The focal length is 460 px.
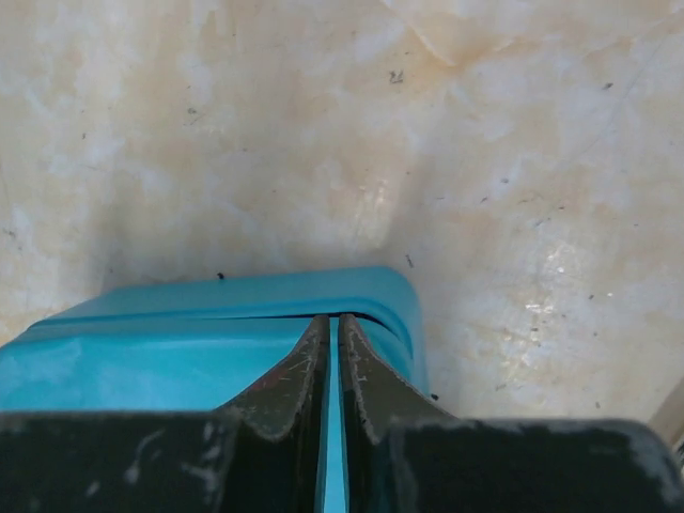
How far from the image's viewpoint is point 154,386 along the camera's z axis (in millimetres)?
183

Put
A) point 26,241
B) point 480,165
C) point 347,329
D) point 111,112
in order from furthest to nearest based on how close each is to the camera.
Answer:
point 26,241
point 111,112
point 480,165
point 347,329

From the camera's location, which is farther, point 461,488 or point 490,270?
point 490,270

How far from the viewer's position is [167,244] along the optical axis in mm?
246

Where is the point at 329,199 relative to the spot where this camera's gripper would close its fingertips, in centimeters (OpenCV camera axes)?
(-0.4, -4.9, 7.4)

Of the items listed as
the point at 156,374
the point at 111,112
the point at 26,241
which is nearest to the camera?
the point at 156,374

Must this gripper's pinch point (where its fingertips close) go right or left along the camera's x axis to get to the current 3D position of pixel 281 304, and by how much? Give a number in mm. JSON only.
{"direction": "left", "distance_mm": 22}

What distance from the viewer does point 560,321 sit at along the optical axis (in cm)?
21.3

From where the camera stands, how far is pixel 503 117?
199mm

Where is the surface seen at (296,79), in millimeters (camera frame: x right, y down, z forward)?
(-21, -82, 214)

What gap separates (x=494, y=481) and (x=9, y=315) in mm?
326

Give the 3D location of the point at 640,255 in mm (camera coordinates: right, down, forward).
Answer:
(131, 0, 200)

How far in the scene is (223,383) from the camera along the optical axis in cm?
17.6

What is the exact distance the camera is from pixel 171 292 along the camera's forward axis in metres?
0.231

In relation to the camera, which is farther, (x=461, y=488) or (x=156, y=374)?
(x=156, y=374)

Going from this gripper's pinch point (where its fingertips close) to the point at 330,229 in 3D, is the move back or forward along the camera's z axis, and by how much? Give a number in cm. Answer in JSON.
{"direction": "forward", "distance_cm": 7.7}

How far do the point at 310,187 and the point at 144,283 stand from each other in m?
0.109

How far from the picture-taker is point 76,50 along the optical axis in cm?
23.3

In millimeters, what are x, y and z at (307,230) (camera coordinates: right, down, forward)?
(-17, -13, 229)

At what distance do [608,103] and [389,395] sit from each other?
0.173m

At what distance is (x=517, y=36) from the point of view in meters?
0.191

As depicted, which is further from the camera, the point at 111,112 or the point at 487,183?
the point at 111,112

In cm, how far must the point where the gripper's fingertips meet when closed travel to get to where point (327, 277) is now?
6.8

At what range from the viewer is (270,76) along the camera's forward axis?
8.51 inches

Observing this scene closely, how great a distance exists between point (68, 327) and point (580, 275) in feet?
0.739

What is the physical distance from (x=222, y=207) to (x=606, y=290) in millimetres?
186
